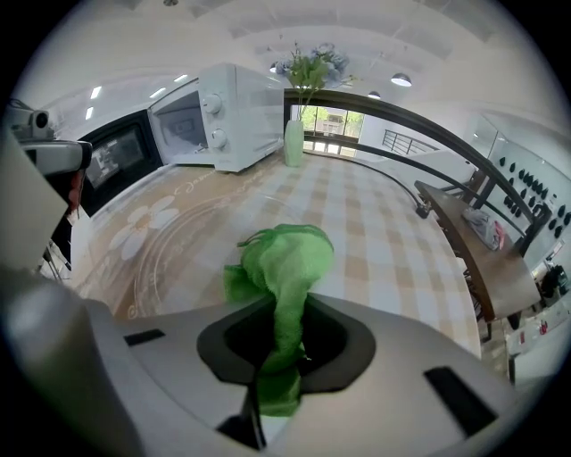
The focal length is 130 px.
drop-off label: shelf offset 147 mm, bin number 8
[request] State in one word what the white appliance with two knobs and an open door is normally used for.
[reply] Heating
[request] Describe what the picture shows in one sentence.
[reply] A gripper holds a crumpled green cloth over a table with a checked tablecloth, with an open white microwave and a vase of flowers at the far side.
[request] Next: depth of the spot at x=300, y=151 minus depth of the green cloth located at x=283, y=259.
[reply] 23.7 centimetres
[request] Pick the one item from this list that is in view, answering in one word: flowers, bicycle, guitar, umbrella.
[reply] Flowers
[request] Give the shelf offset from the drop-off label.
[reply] 147 mm
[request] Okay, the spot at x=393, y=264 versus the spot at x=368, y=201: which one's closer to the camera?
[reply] the spot at x=393, y=264
